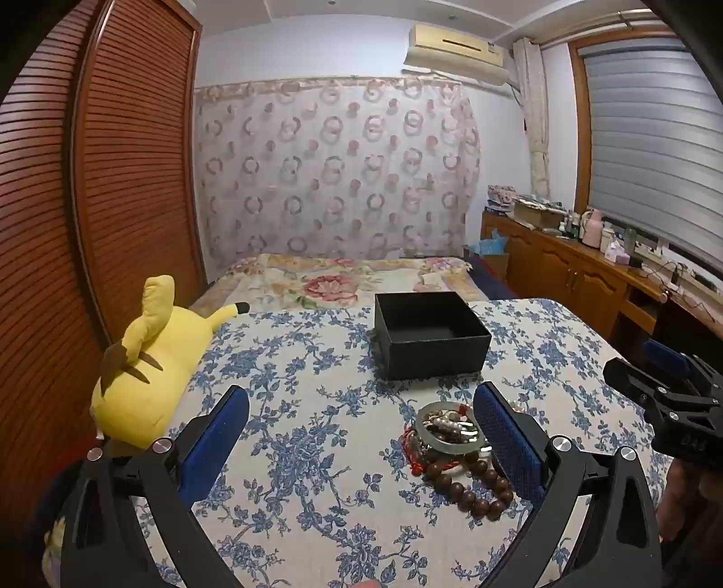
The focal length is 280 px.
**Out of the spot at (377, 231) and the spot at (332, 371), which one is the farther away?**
spot at (377, 231)

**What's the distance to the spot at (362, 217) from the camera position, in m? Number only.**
2.143

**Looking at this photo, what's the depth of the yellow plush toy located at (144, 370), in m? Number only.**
0.432

